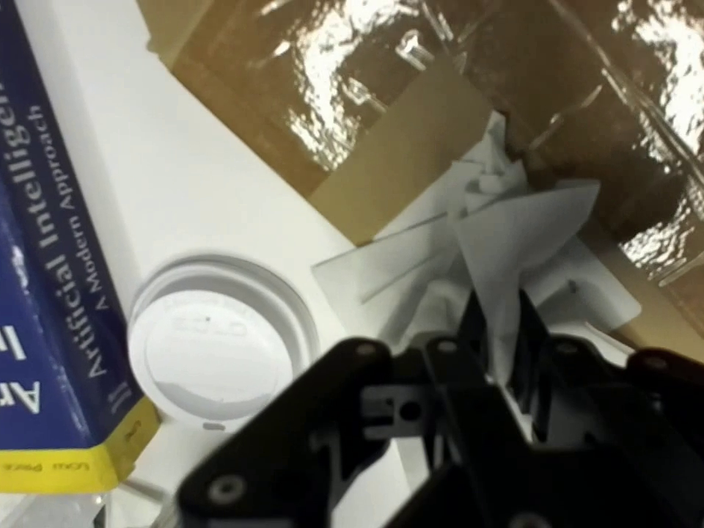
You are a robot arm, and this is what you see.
Assess if the white cup lid at (213, 355) is at a larger distance from the camera than the crumpled white tissue at (527, 228). -> yes
Estimate depth: the spot at (92, 116). Answer in a sentence. -> The camera is 8.9 inches from the spot at (92, 116).
How far is the spot at (210, 180) from me, looking through this camera? Tell me briefly. -> Roughly 8.9 inches from the viewpoint.
Which is further into the scene, the spot at (367, 49) or the spot at (588, 392)? Tell me briefly. -> The spot at (367, 49).
Give me the range from the camera to the spot at (76, 181). Tell me briefly. -> Roughly 9.4 inches.
Give an estimate of the distance between the spot at (210, 180) and the white cup lid at (213, 355). Answer in a sentence. -> It's about 3.0 inches.
